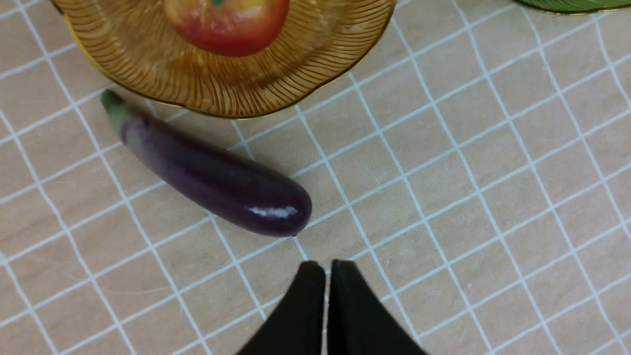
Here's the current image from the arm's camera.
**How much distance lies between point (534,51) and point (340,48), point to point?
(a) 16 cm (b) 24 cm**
a

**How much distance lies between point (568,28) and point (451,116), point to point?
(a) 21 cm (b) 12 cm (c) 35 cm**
b

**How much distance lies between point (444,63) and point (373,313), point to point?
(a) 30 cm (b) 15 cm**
a

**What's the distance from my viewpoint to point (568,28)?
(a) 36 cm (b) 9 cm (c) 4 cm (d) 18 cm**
a

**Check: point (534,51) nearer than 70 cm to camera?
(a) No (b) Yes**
b

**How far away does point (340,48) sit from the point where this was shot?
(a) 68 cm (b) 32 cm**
b

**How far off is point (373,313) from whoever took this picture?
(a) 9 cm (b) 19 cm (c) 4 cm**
a

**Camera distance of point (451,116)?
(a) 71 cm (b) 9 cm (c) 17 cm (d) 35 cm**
d

